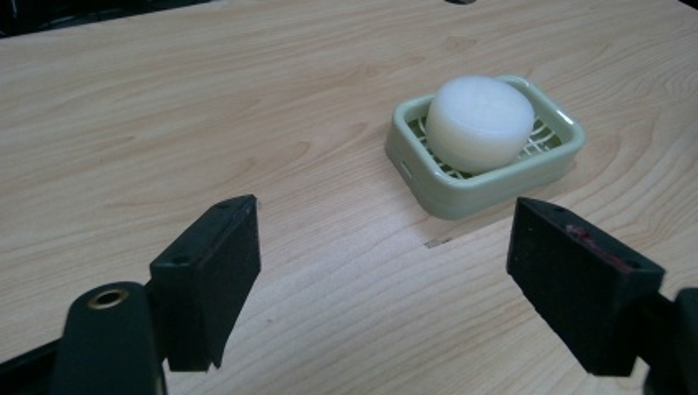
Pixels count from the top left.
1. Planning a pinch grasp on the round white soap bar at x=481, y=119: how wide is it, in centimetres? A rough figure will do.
About 6 centimetres, judging by the image.
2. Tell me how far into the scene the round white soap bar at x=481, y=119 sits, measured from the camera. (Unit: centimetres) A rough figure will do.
22 centimetres or so.
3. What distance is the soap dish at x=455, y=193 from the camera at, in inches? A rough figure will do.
The camera is 8 inches from the soap dish at x=455, y=193.
